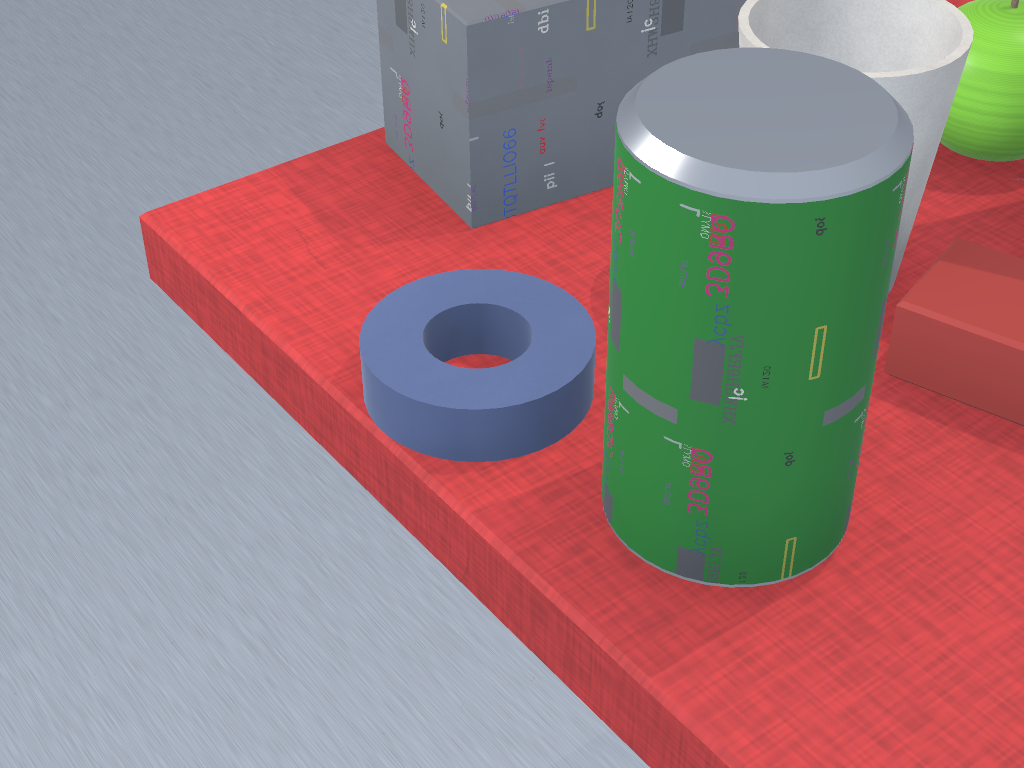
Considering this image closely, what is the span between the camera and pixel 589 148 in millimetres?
543

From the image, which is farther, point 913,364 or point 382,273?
point 382,273

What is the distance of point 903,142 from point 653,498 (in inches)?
4.19

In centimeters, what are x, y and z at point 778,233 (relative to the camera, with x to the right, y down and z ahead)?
(5.6, -3.2, 33.3)

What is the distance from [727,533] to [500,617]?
7.7 centimetres

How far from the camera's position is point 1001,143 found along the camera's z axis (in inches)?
21.51

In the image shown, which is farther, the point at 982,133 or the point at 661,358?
the point at 982,133

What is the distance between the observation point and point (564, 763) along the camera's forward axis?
1.391 m

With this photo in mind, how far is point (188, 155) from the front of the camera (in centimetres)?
223.4

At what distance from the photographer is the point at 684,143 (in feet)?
1.109

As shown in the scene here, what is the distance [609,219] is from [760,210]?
214mm

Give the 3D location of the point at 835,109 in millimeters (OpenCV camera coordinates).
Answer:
(72, -61, 350)

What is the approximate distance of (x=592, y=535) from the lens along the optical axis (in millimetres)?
419

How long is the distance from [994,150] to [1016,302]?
0.115 m

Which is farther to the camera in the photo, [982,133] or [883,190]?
[982,133]

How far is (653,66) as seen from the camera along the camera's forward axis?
53.7 centimetres

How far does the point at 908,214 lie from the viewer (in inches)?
18.93

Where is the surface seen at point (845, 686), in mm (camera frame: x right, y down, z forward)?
(80, 72, 377)

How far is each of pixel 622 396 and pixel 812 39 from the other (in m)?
0.172

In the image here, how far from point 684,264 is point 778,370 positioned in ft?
0.111

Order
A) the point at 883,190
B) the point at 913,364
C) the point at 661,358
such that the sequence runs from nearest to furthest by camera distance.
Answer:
1. the point at 883,190
2. the point at 661,358
3. the point at 913,364

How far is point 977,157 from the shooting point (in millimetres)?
560

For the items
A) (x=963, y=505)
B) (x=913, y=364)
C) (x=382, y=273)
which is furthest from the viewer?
(x=382, y=273)
